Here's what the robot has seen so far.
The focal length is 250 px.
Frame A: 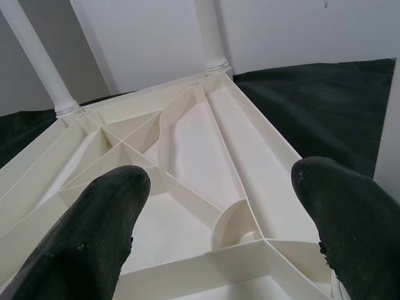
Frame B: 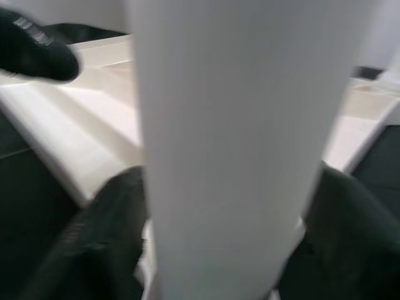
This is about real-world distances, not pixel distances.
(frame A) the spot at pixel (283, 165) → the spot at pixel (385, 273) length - 16.8 centimeters.
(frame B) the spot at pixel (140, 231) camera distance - 7.1 centimeters.
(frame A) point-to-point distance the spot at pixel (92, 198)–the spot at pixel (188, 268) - 9.9 centimeters.
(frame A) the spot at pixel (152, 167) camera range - 24.6 centimeters.
